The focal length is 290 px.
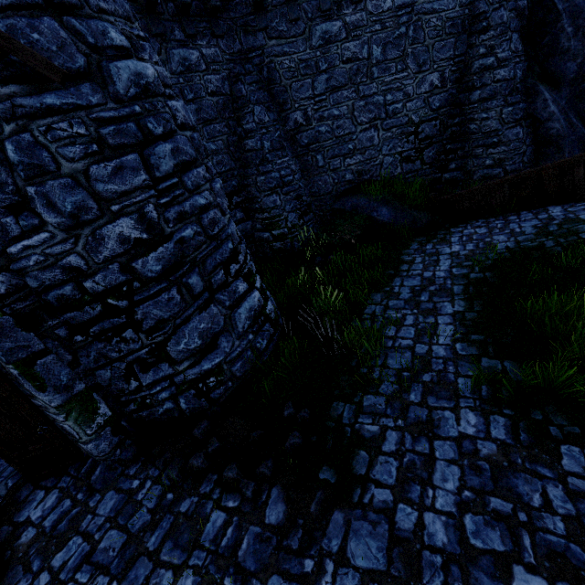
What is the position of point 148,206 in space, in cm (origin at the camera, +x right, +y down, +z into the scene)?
(-208, -125, 423)

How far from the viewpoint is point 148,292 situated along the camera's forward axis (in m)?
4.39

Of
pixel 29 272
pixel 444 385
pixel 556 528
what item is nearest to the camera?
pixel 556 528

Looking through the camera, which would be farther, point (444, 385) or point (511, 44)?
point (511, 44)

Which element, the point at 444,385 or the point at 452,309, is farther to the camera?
the point at 452,309

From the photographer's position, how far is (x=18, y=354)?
3.57m

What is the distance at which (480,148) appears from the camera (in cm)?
1052

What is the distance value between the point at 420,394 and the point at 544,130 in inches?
438

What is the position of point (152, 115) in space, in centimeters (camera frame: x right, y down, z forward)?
(-208, -262, 434)

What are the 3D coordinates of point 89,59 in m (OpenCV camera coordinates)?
(-2.59, -2.96, 3.73)

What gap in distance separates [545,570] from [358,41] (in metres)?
12.7

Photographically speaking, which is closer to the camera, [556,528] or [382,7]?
[556,528]

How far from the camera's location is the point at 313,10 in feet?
29.7

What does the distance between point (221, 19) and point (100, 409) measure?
35.5ft

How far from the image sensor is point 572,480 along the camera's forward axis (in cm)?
312

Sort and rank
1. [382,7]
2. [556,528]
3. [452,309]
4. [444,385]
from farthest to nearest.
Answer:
[382,7] > [452,309] > [444,385] > [556,528]

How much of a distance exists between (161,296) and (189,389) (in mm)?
1735

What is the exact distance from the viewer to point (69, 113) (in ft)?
11.8

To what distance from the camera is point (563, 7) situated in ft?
29.8

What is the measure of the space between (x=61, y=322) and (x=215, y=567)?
367cm

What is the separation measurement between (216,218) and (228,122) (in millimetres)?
5787

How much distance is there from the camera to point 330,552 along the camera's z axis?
9.98 ft

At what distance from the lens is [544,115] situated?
31.9 ft
